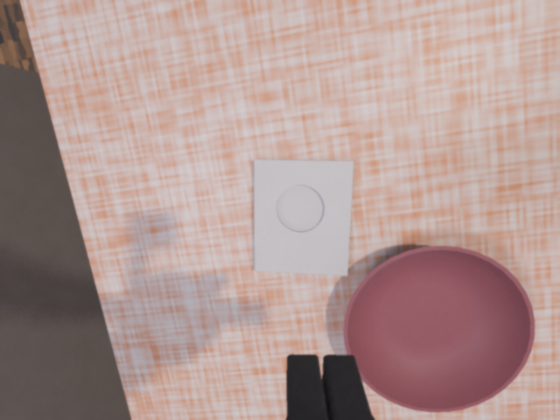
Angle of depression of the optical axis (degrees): 77
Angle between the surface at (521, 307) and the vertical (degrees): 30
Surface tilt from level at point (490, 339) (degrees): 37
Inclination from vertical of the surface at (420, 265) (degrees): 57
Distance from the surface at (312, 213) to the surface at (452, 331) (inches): 6
